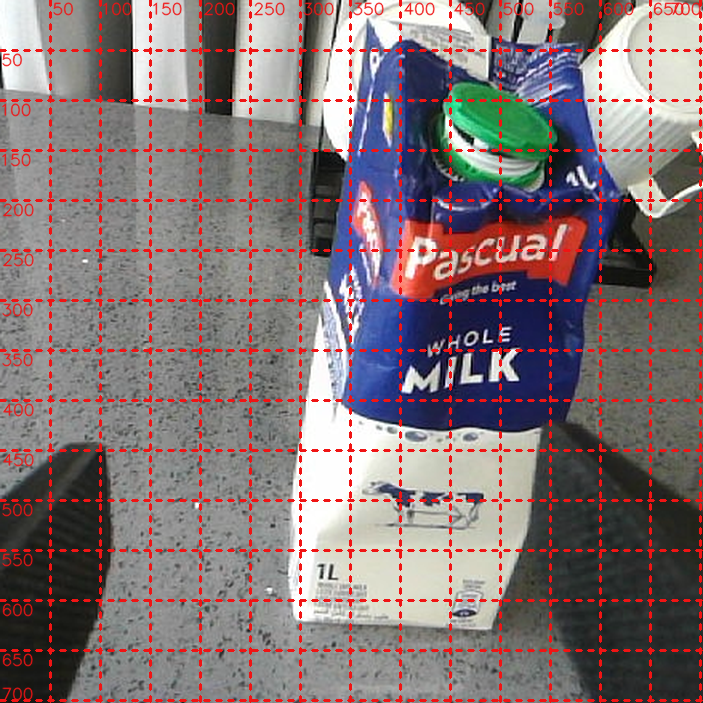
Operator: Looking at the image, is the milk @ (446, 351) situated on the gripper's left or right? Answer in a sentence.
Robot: Horizontally, the milk @ (446, 351) is offset from the gripper to the right.
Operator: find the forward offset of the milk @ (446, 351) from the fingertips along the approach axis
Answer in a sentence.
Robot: Along the gripper's pointing direction, the milk @ (446, 351) lies ahead of the fingertips by 0.094 meters.
